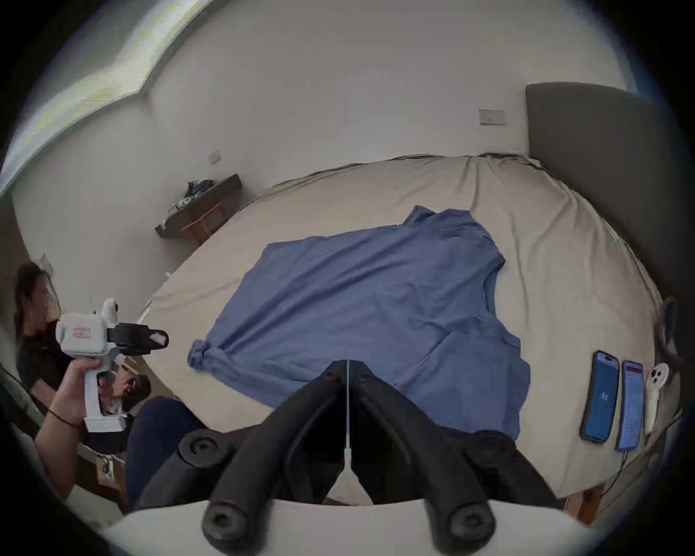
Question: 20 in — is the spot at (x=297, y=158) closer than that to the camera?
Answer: no

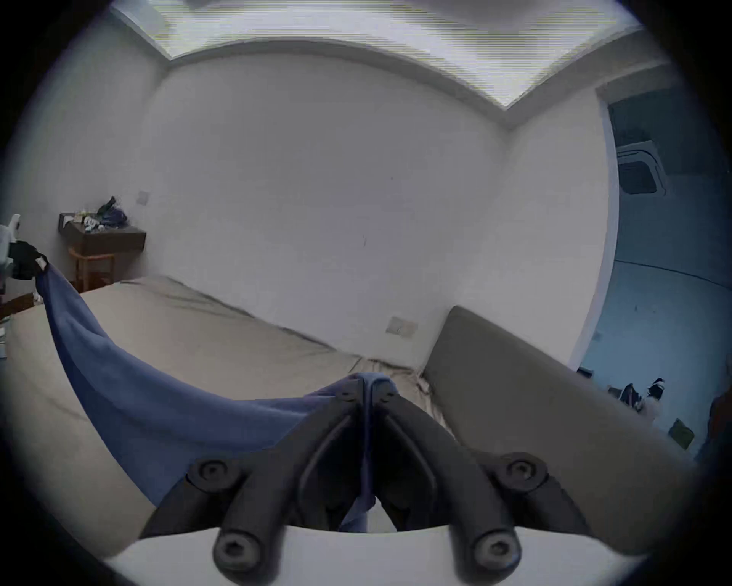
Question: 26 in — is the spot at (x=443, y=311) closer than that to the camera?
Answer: no

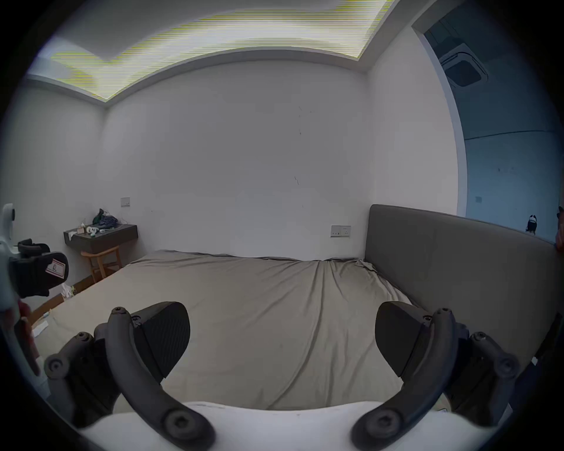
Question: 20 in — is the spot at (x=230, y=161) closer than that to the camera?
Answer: no

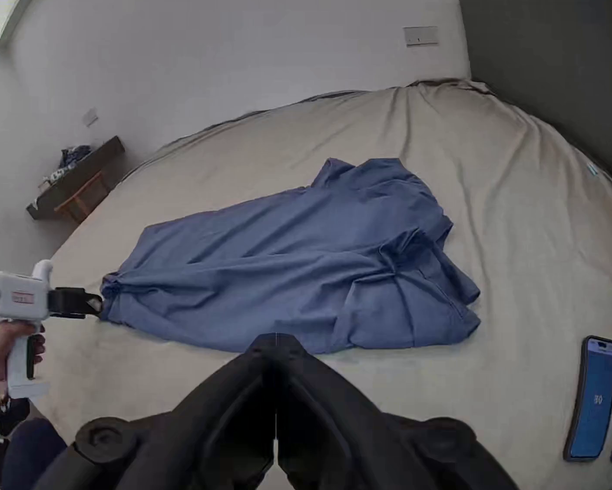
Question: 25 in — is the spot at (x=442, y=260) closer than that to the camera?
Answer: yes

